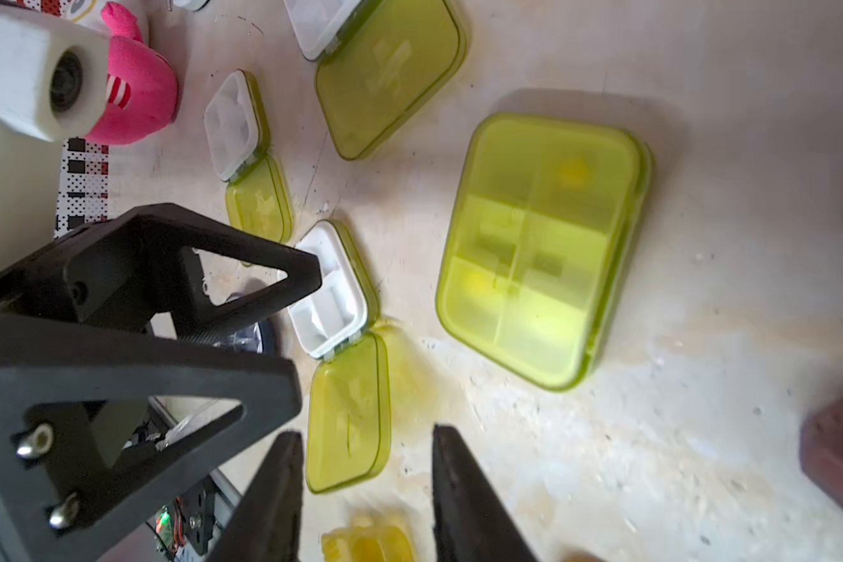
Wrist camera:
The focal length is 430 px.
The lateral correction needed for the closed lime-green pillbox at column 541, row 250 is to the right.
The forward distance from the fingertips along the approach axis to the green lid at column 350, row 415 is 4.1 in.
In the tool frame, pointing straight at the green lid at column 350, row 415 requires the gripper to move down.
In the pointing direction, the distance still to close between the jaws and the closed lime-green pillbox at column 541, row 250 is 3.3 in.
